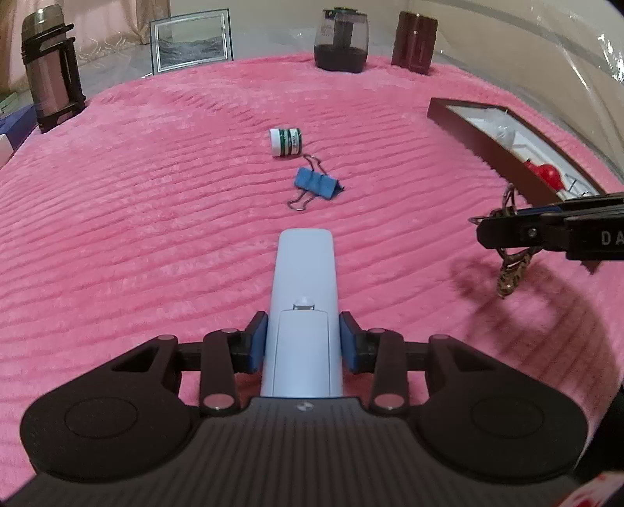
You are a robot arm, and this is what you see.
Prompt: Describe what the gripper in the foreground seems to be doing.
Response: It seems to be grasping a white remote, either picking it up or putting it down.

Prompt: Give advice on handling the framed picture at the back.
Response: Hold it gently by the edges of its frame and avoid pressing on the front.

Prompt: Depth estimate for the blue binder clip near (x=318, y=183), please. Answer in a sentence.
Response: The blue binder clip near (x=318, y=183) has a depth from the camera of 25.8 cm.

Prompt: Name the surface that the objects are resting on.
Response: A pink ribbed blanket

